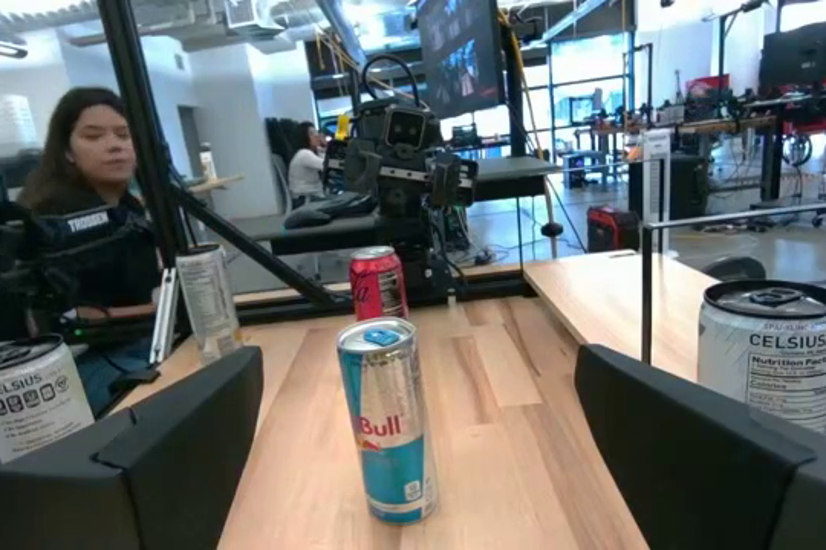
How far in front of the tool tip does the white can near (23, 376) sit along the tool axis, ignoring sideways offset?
About 16.7cm

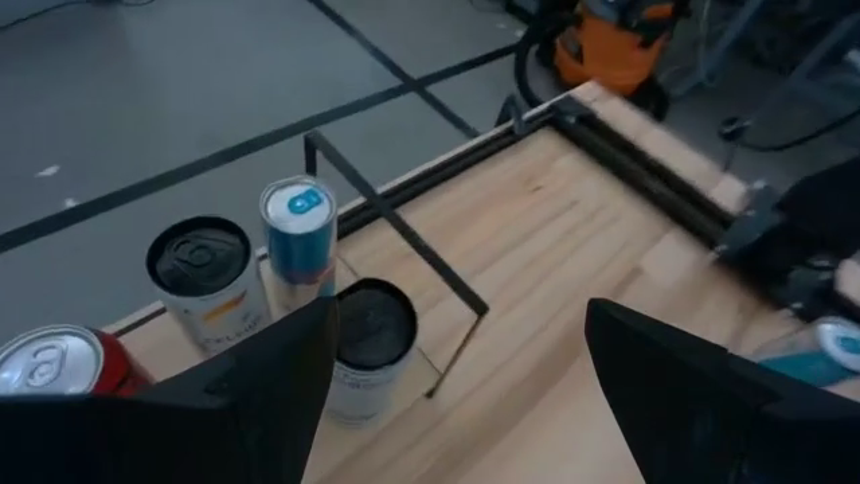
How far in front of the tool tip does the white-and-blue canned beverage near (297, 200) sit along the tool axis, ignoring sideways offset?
About 20.1cm

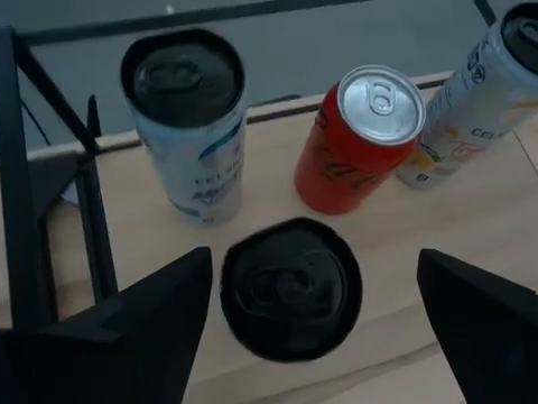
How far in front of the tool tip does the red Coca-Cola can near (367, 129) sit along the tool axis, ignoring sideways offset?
About 10.9cm

